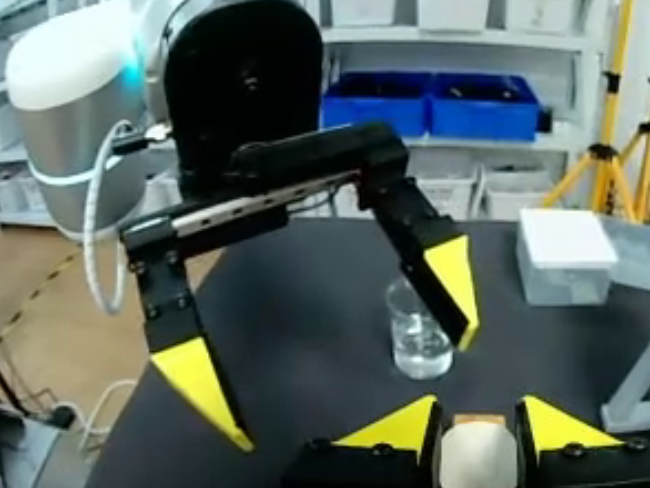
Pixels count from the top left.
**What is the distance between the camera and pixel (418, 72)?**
Somewhere near 217.4 cm.

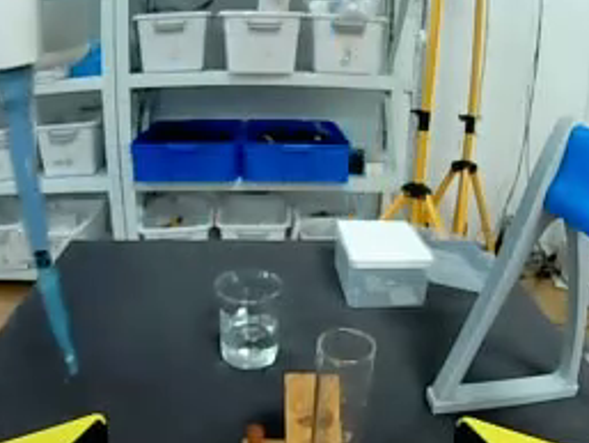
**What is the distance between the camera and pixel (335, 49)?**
Somewhere near 175.0 cm.

